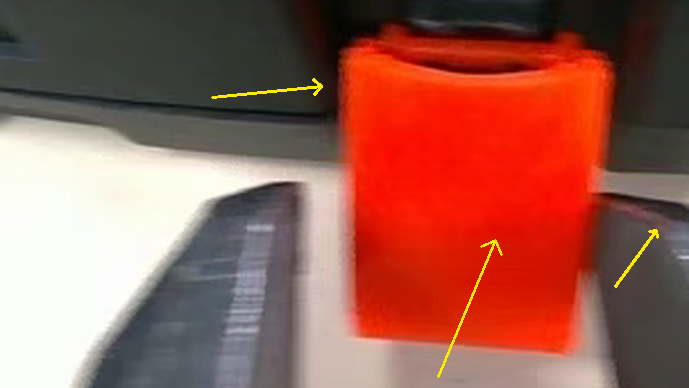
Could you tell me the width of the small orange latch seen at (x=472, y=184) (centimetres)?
2.9 cm
